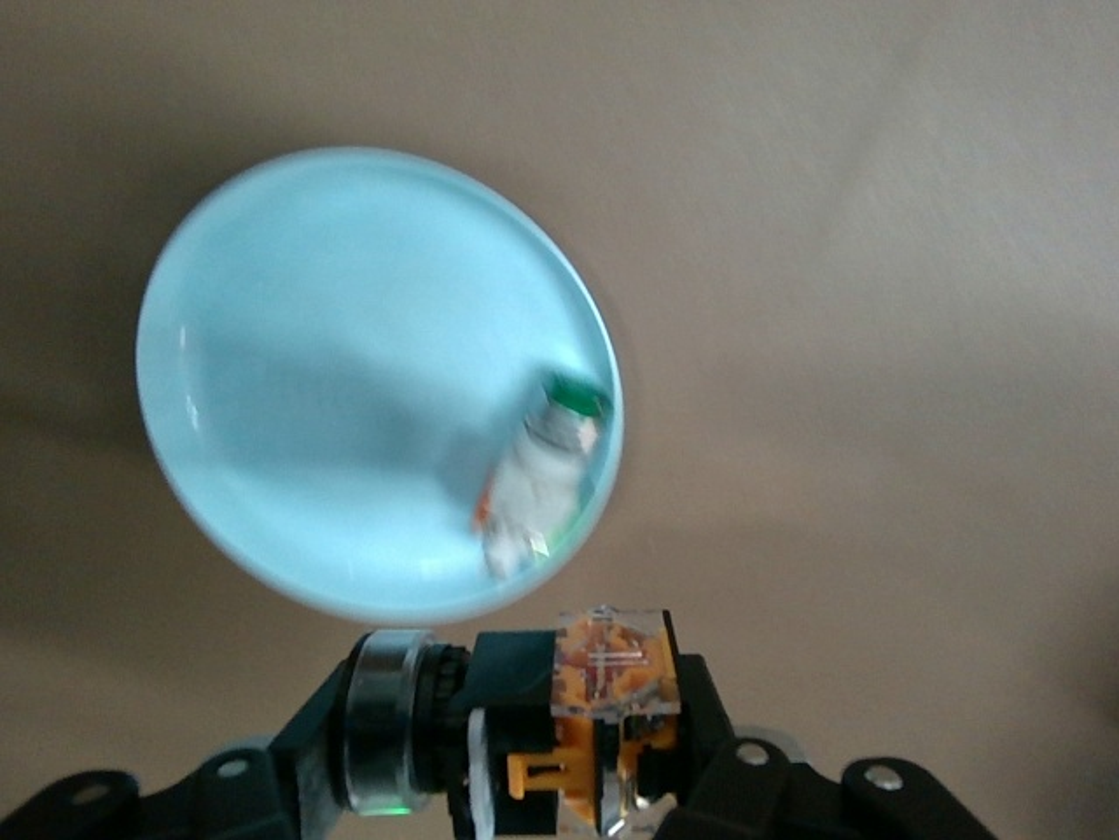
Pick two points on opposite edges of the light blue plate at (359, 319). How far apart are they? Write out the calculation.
Physical size ≈ 18.5 cm
Edges: (139, 385), (619, 385)
Size in pixels = 619 - 139 = 480 px
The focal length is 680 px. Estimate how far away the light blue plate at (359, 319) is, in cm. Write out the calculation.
Depth = focal length × physical size / size in pixels = 680 × 18.5 / 480 = 26.2 cm
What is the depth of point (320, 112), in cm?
23.7
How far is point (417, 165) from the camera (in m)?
0.231
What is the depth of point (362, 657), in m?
0.134
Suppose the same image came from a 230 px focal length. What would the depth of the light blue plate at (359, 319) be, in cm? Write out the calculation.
Depth = focal length × physical size / size in pixels = 230 × 18.5 / 480 = 8.9 cm
